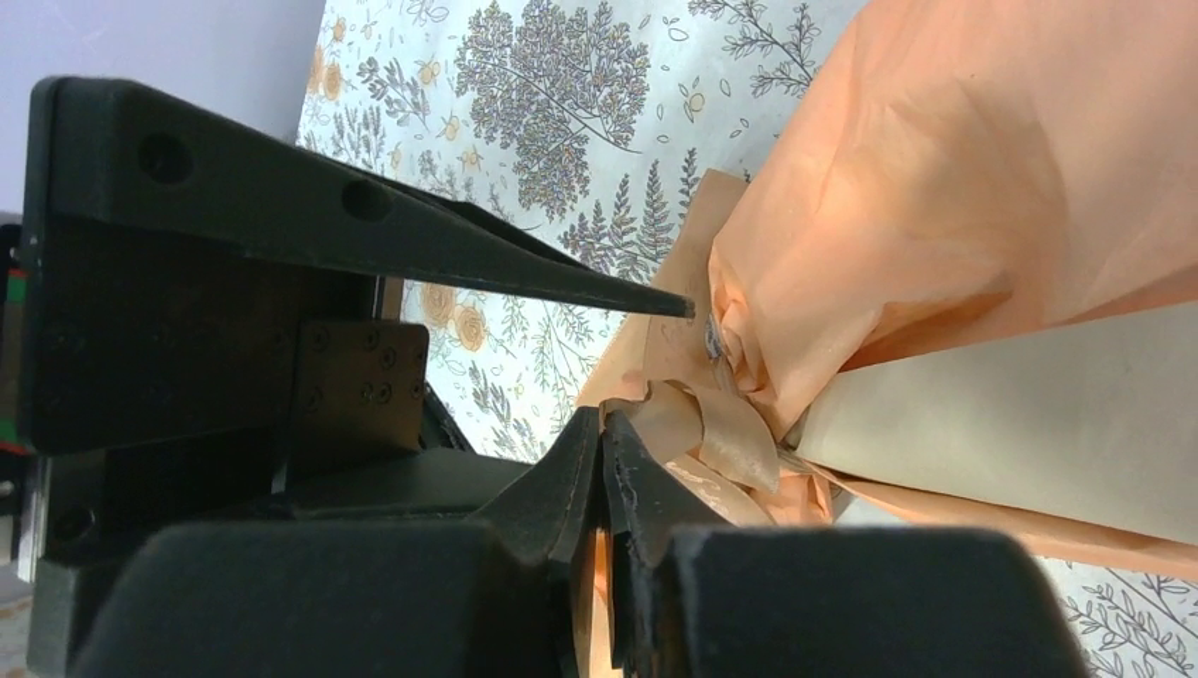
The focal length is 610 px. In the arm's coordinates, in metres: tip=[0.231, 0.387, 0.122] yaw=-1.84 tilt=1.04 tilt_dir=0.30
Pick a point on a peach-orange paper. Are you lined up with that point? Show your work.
Peach-orange paper: at (967, 211)
Spot straight below the gripper: (722, 396)
Error right in the image ≈ 0.065 m
Error up in the image ≈ 0.050 m
Image right, in the arm's axes = (cos(yaw), sin(yaw)) = (cos(-1.84), sin(-1.84)) = (-0.266, -0.964)
Image up, in the arm's axes = (-sin(yaw), cos(yaw)) = (0.964, -0.266)
Move = error right × image right + error up × image up = 0.065 × (-0.266, -0.964) + 0.050 × (0.964, -0.266) = (0.031, -0.076) m
New position = tip + move = (0.231, 0.387) + (0.031, -0.076) = (0.262, 0.311) m
Length of the move = √(0.031² + (-0.076)²) = 0.082 m
Lined up (within 0.02 m)? 0.082 ≥ 0.02, so no
